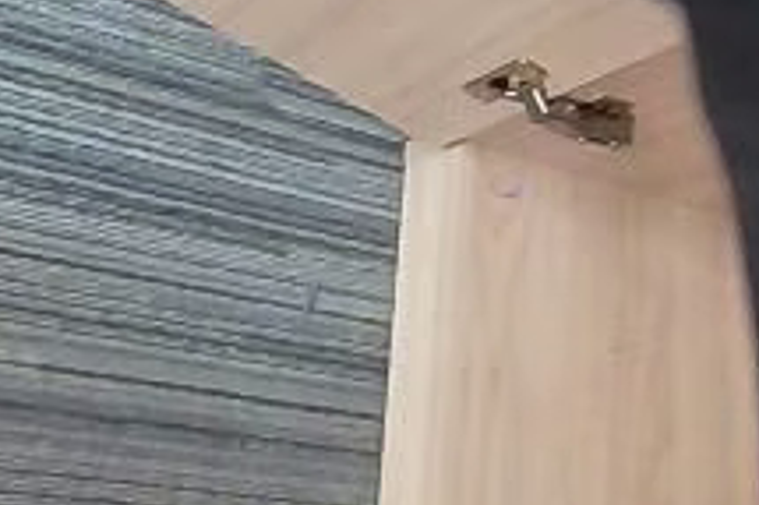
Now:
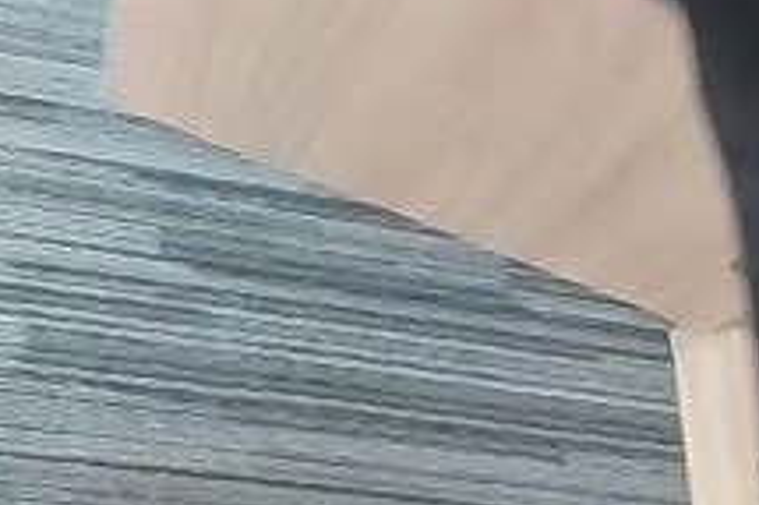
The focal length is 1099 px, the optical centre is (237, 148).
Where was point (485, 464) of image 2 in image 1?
[204, 246]
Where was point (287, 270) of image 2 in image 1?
[28, 33]
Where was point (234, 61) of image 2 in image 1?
out of view
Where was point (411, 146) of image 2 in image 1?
out of view
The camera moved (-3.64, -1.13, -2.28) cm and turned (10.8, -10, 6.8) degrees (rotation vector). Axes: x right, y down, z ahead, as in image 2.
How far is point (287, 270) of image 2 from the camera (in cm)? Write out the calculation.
Same point in image 1: (28, 33)
Lens distortion: small
Without the rotation = (28, 33) rotated by (-10.8, 10, -6.8) degrees = (223, 255)
Disparity in x = 223 - 287 = -64 px
Pixels from centre = 223 - 237 = -14 px
Depth = (focal length * move right - pixels from centre * move ahead) / disparity = (1099 * (-3.64) - (-14) * (-2.28)) / (-64) = (-4000.36 - 31.92) / (-64) = -4032.28 / (-64) = 63.0 cm
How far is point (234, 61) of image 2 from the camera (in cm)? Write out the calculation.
Same point in image 1: out of view, so can't triangulate
Depth ≈ 56.1 cm
